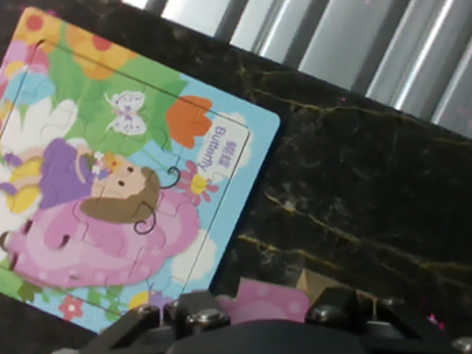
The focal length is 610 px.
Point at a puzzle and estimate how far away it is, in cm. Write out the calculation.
Pixel: (112, 161)
Edge pixels: (45, 311), (154, 62)
Span in pixels = sqrt((154 - 45)^2 + (311 - 62)^2) = 272 px
True span ≈ 14.9 cm
Depth = focal length * true span / span in pixels = 610 * 14.9 / 272 = 33.4 cm
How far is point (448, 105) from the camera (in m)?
0.339
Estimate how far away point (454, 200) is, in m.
0.340
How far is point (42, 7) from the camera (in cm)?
33.3
